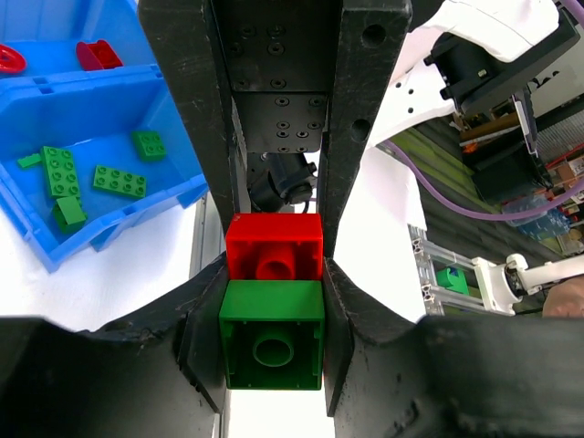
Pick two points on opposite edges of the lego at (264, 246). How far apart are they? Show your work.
Actual size ~ 3.2 cm
Edges: (226, 246), (322, 246)
Size in pixels = 322 - 226 = 96 px
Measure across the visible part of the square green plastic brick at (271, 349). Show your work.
Actual size ~ 3.6 cm
Edges: (271, 280), (271, 389)
Size in pixels = 389 - 280 = 109 px
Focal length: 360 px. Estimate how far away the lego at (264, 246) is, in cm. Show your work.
Distance = focal length * actual size / size in pixels = 360 * 3.2 / 96 = 12.0 cm
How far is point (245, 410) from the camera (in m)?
0.454
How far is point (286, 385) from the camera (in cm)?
11.7
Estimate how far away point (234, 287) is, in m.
0.117
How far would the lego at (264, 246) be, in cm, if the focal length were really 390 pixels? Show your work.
Distance = focal length * actual size / size in pixels = 390 * 3.2 / 96 = 13.0 cm
